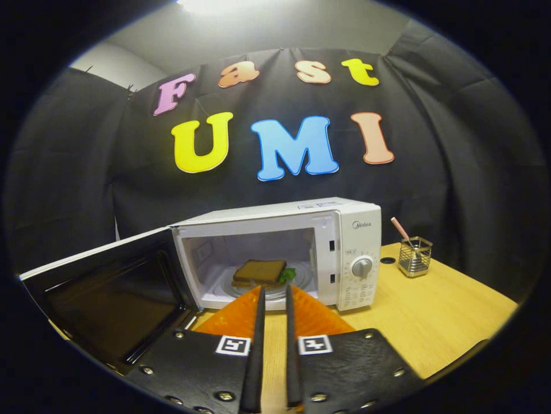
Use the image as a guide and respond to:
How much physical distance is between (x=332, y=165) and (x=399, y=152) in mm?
321

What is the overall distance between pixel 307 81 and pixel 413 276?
98.8cm

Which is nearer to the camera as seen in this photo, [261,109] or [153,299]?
[153,299]

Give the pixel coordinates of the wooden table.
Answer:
(422,322)

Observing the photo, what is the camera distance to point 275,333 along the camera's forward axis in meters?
0.277

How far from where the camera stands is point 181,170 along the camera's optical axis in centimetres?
75.8

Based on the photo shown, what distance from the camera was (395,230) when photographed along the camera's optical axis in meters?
0.671

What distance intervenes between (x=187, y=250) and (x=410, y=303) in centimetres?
49.4

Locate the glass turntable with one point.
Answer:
(301, 280)

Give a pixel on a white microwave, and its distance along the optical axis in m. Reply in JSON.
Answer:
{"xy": [350, 230], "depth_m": 0.280}

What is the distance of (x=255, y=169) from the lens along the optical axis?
73.9 centimetres

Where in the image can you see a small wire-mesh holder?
[415, 257]

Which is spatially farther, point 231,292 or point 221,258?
point 221,258

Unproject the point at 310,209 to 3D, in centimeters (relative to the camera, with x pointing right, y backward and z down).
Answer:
(6.2, -32.4, 0.5)

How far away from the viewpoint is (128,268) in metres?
0.188

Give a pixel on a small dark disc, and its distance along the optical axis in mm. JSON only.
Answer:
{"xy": [388, 260], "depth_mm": 523}

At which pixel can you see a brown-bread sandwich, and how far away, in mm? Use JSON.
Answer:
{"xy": [259, 271], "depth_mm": 438}

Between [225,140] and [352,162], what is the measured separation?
542 millimetres

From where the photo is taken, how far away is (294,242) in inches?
21.53

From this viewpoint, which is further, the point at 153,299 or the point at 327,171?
the point at 327,171

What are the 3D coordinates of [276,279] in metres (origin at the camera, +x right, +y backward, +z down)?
(0.001, -0.398, 0.189)

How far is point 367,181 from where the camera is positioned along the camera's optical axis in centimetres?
69.4

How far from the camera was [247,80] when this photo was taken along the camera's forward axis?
0.726 meters
